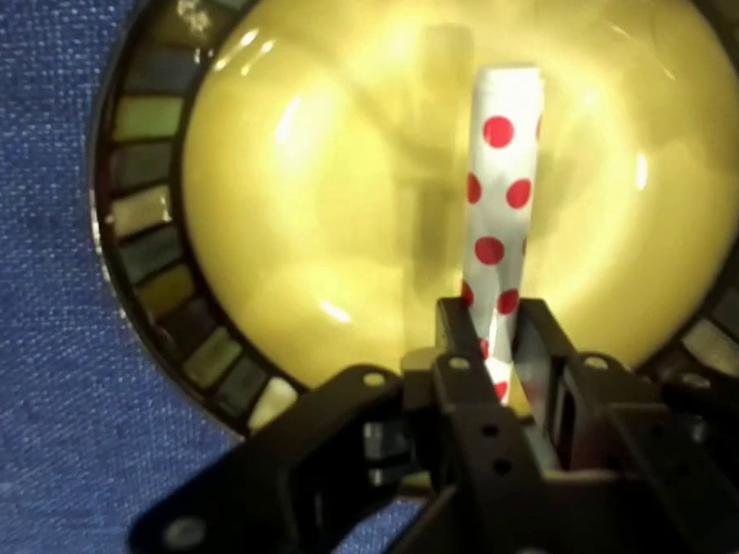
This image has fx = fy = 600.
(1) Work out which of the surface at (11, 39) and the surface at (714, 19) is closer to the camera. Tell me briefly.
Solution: The surface at (714, 19).
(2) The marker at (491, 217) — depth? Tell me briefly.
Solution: 15.7 centimeters from the camera.
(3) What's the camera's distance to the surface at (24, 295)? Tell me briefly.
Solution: 24.3 centimeters.
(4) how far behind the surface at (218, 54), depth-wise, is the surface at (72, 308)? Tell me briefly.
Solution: I'd say 9.2 centimeters.
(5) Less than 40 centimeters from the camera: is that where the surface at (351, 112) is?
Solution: yep
